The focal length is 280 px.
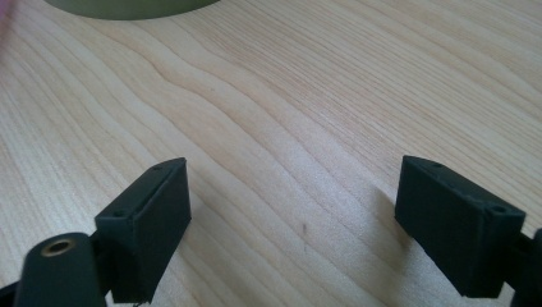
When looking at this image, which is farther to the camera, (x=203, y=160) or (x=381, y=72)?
(x=381, y=72)

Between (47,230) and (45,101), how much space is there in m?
0.063

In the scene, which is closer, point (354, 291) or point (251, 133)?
point (354, 291)

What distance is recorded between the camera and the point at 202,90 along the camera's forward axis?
0.429 feet

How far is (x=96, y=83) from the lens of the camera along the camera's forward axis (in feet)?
0.435

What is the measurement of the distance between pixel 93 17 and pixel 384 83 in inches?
6.35

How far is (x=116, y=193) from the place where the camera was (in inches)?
4.17

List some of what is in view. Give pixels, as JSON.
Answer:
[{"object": "bucket", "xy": [129, 7]}]

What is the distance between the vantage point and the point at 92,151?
114 millimetres

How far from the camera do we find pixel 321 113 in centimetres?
12.5

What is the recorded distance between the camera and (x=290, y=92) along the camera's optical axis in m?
0.130

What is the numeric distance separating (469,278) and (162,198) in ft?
0.243

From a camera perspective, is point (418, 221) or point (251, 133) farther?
point (251, 133)

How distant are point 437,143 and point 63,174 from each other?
0.505 feet

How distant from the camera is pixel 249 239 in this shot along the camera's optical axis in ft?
0.321

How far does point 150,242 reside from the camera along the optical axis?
63 millimetres

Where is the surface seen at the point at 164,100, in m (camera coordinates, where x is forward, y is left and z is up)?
(0.128, 0.049, 0.024)

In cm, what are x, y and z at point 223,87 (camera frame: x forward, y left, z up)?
(13.1, 2.2, 3.1)
